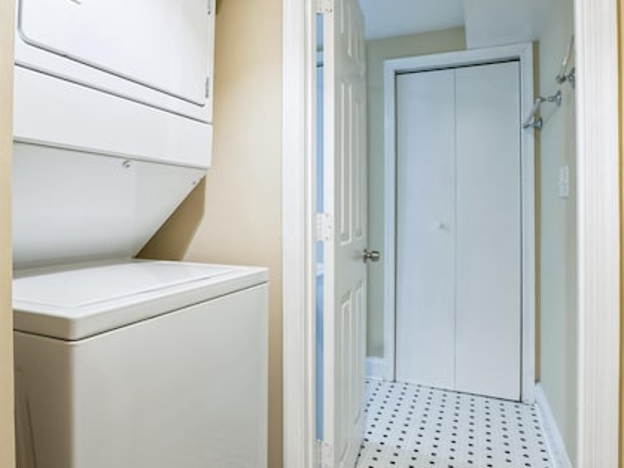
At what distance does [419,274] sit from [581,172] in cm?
192

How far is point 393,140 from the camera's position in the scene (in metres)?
3.07

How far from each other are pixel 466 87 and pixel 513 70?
28cm

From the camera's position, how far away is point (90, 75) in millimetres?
946

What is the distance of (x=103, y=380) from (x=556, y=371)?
2277 millimetres

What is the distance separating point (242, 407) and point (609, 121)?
1.23m

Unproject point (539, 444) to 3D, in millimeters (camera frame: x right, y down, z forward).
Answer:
(1158, 1076, 2369)

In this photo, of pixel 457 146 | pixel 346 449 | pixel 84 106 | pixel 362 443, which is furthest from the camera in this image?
pixel 457 146

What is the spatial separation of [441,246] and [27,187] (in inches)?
103

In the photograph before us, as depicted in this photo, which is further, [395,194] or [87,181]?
[395,194]

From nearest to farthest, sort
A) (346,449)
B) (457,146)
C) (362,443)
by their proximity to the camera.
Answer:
(346,449)
(362,443)
(457,146)

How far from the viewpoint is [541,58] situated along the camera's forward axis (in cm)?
264

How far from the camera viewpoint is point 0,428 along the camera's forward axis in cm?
49

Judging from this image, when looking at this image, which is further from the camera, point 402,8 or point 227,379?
point 402,8

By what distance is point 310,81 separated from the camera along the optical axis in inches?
58.1

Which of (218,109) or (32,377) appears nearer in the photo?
(32,377)

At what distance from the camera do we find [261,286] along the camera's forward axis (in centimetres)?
126

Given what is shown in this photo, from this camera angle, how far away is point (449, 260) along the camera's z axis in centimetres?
304

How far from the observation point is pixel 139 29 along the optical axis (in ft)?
3.55

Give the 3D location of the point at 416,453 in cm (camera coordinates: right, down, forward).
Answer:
(51, 109, 225)

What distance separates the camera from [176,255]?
5.30 feet

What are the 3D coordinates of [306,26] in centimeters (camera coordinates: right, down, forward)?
(-2, -71, 146)

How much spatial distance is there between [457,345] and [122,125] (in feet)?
8.65
